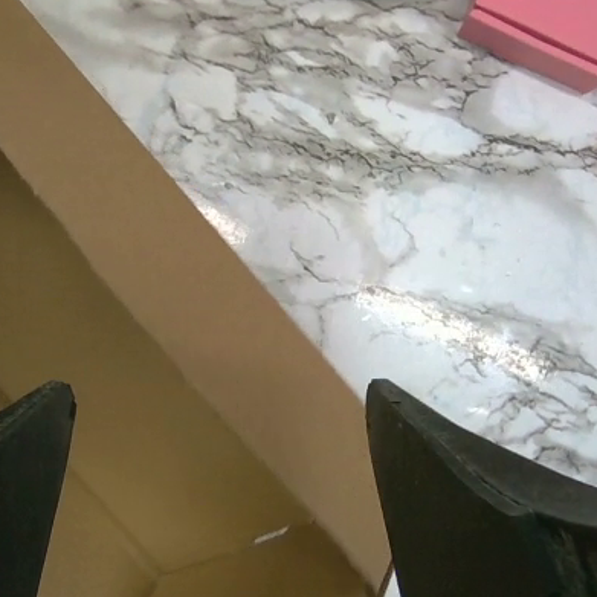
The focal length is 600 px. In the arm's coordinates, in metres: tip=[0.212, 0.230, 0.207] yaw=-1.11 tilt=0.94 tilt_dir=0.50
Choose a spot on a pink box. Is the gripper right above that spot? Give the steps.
Pink box: pixel (558, 8)
Where the gripper would land: (224, 387)
Offset right in the image ≈ 0.165 m
Offset up in the image ≈ 0.189 m
Image right, in the arm's axes = (cos(yaw), sin(yaw)) = (cos(-1.11), sin(-1.11)) = (0.445, -0.896)
Image up, in the arm's axes = (-sin(yaw), cos(yaw)) = (0.896, 0.445)
Move = offset right * image right + offset up * image up = 0.165 * (0.445, -0.896) + 0.189 * (0.896, 0.445) = (0.243, -0.064) m
Goal = tip + move = (0.212, 0.230) + (0.243, -0.064) = (0.455, 0.166) m
Length of the move = sqrt(0.243^2 + (-0.064)^2) = 0.251 m
Lined up (within 0.02 m)? 0.251 >= 0.02, so no
